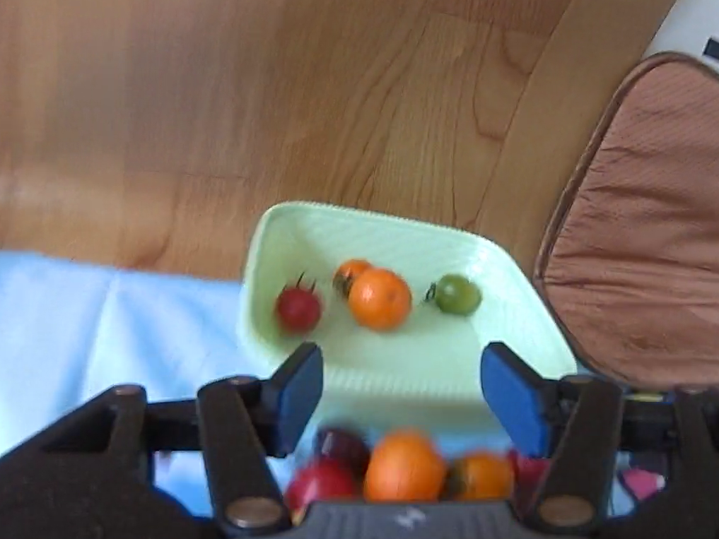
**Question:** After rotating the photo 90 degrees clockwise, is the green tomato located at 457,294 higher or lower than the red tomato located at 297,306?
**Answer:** lower

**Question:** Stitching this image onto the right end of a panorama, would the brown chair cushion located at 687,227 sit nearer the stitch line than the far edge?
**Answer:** no

